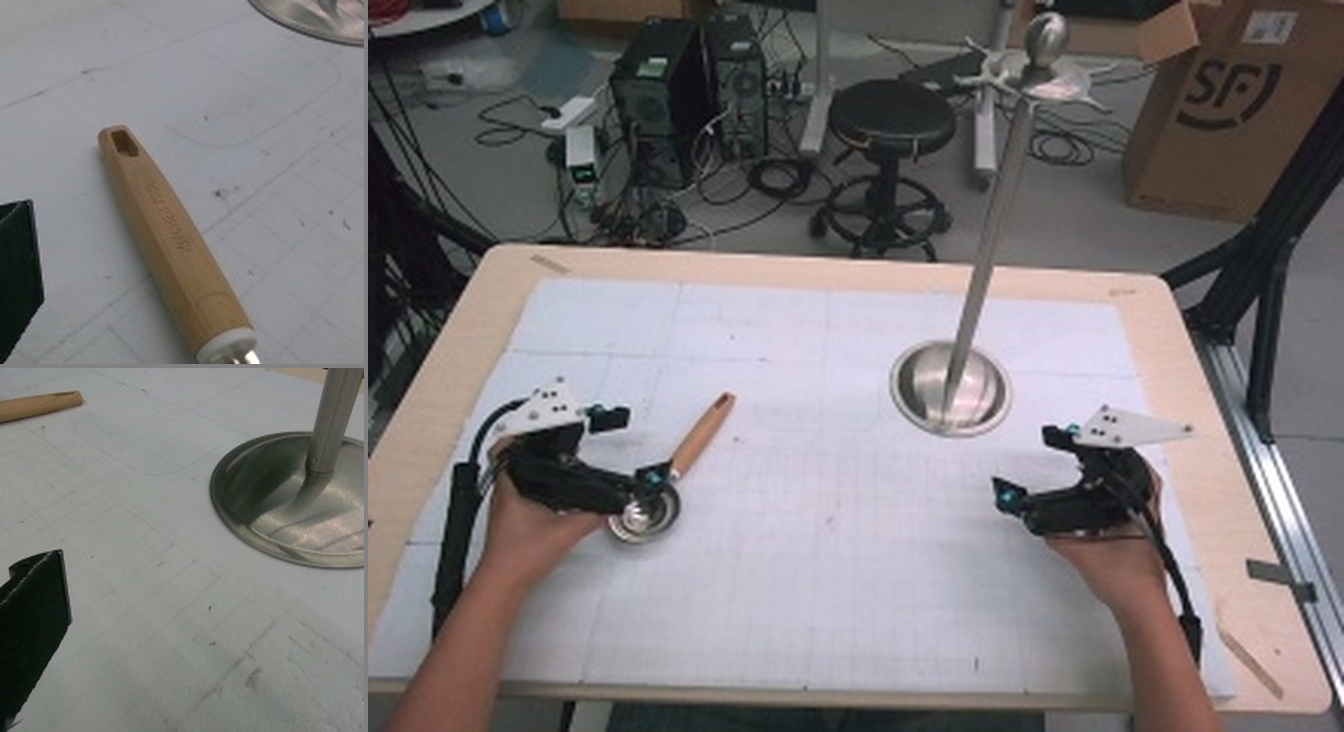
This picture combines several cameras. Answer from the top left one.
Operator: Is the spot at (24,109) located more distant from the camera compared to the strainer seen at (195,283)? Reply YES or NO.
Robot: YES
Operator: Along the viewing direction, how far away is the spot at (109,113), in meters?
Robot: That's 0.243 meters.
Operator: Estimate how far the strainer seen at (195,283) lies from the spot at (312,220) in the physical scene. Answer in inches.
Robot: ~3.0 inches
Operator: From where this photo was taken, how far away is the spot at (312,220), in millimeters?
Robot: Depth: 201 millimeters.
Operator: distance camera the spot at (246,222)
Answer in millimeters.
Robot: Looks like 196 millimeters.
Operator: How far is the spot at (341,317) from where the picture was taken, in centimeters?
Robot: 16.5 centimeters.
